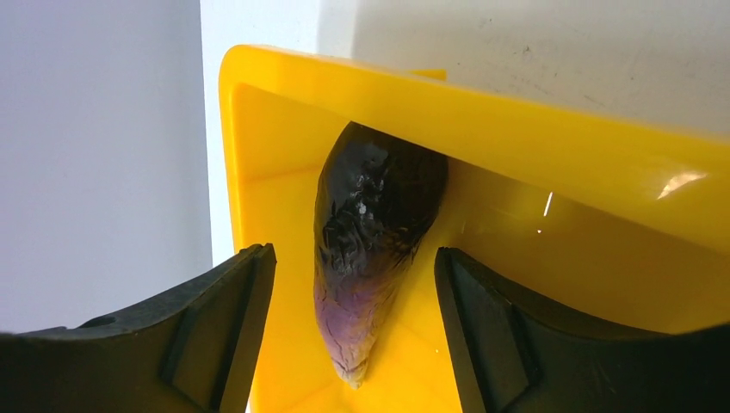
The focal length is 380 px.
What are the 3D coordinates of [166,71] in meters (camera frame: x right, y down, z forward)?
(-0.167, -0.114, 0.316)

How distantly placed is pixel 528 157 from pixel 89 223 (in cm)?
39.0

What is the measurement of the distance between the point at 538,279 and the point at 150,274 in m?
0.414

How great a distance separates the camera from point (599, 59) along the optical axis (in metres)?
0.099

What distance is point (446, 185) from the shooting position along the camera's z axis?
0.430 ft

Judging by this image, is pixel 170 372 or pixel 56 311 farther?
pixel 56 311

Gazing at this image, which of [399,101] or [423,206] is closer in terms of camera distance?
[399,101]

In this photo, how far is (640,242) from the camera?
0.329 feet

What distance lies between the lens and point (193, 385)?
0.251ft

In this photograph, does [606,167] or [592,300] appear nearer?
[606,167]

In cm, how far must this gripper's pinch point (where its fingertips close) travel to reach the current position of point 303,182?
4.1

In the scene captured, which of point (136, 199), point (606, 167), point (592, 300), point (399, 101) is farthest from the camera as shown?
point (136, 199)

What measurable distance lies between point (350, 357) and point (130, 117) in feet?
0.914

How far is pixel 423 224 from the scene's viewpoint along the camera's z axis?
127 millimetres

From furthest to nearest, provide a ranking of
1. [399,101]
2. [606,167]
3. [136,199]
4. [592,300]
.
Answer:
[136,199], [592,300], [399,101], [606,167]

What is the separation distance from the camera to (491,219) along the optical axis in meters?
0.134

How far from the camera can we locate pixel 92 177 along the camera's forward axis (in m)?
0.319

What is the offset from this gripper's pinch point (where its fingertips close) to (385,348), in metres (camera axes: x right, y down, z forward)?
(0.015, 0.060, 0.054)

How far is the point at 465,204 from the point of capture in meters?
0.140

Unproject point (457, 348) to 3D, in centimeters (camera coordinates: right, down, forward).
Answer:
(3.0, 4.5, 11.7)

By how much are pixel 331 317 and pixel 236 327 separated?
0.061 metres

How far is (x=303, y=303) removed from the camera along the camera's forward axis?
20.1 cm

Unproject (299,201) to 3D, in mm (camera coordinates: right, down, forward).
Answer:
(-29, -2, 170)

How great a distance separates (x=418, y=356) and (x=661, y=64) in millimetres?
151

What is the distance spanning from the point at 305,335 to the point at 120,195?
247 millimetres

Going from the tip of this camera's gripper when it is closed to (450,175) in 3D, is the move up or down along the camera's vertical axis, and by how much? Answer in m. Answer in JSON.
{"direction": "up", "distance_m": 0.030}

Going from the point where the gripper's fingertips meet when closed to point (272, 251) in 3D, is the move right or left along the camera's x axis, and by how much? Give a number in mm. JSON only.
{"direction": "left", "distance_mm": 32}
